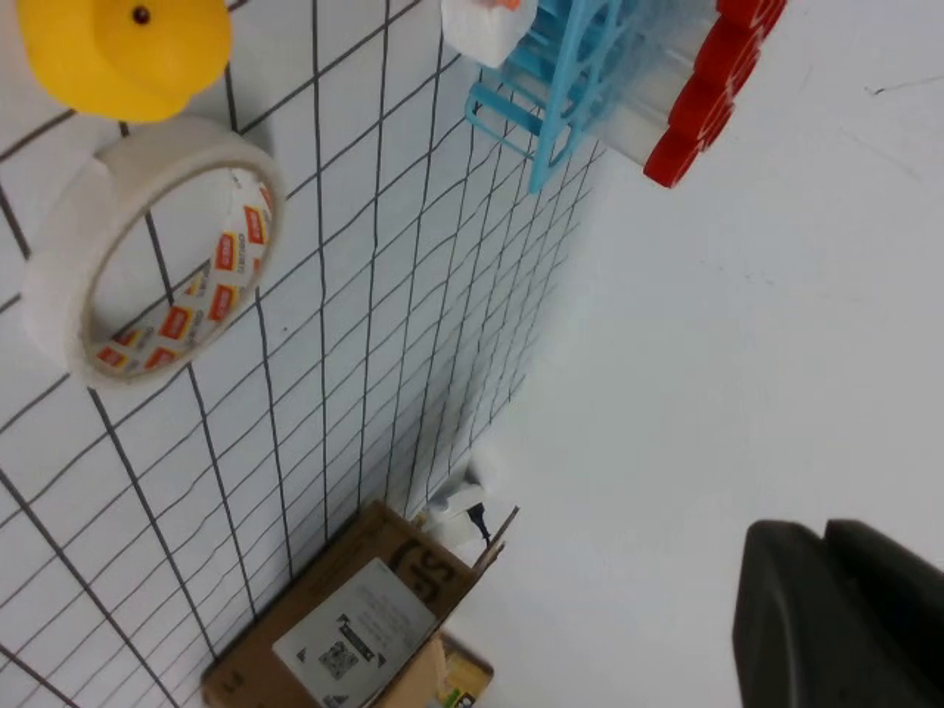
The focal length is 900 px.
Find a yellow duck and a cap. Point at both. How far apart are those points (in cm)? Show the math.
Yellow duck: at (123, 59), depth: about 20.5 cm
Cap: at (673, 155), depth: about 43.6 cm
Gap across the image: about 17.8 cm
Depth gap = 43.6 - 20.5 = 23.1 cm
Total distance = sqrt(gap across the image^2 + depth gap^2) = sqrt(17.8^2 + 23.1^2) = 29.2 cm
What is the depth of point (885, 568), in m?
0.099
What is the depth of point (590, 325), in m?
0.972
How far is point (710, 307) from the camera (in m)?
0.831
